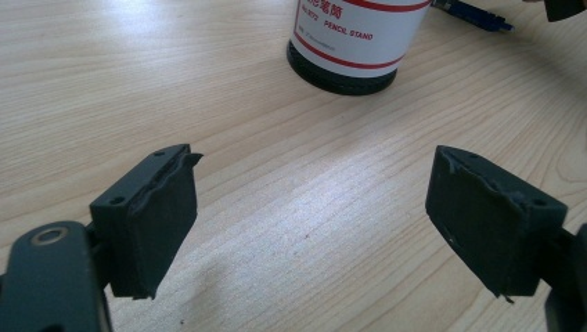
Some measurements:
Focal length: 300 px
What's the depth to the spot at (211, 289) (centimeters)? 12.4 cm
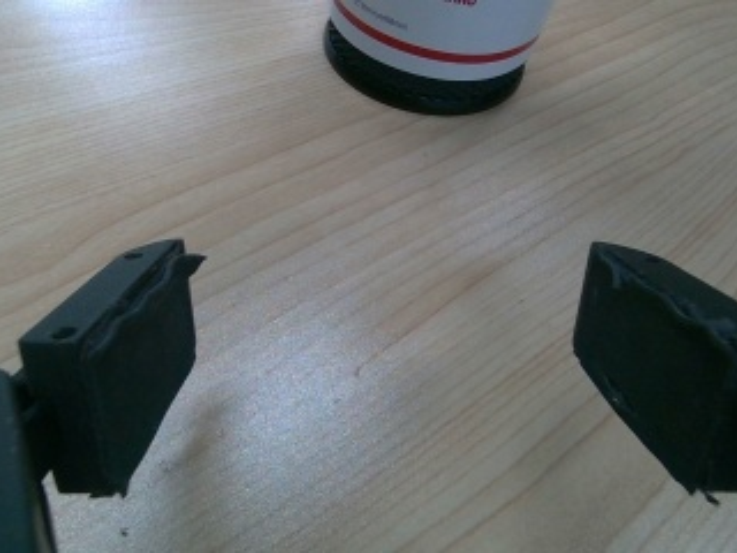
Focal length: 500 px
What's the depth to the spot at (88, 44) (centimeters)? 18.6 cm
